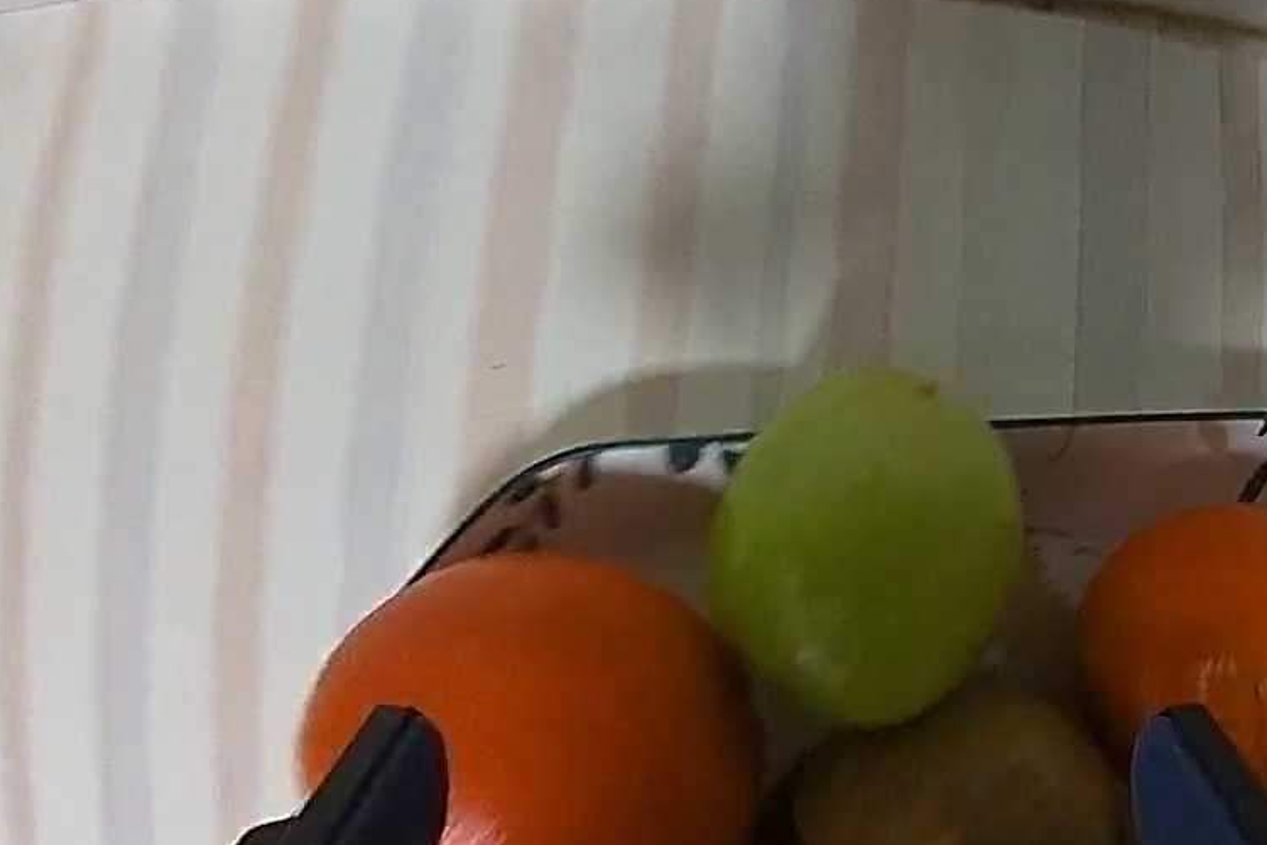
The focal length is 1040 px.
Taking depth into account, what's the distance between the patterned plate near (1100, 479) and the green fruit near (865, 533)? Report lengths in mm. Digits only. 77
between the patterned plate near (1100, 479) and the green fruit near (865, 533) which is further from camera patterned plate
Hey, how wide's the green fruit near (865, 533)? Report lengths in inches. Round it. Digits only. 2
